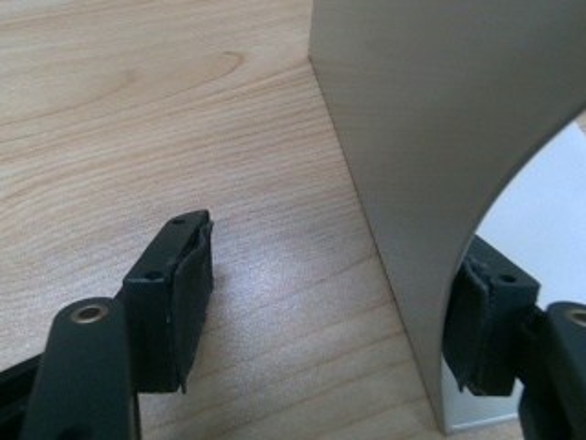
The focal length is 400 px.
1. Let me know the depth of the spot at pixel [10, 358].
94mm
2. Estimate how far from the lens the spot at pixel [61, 21] is.
161mm
3. How much deeper does the spot at pixel [378, 202] sit in the image than the spot at pixel [546, 39]?
49mm
4. Tell me how far into the scene the spot at pixel [564, 171] sits, measured from the camera.
136mm
5. What's the length of the vector from the spot at pixel [564, 171] to the spot at pixel [169, 215]?
129mm
6. Which is nearer to us in this shot, the spot at pixel [169, 215] or the spot at pixel [160, 338]?
the spot at pixel [160, 338]
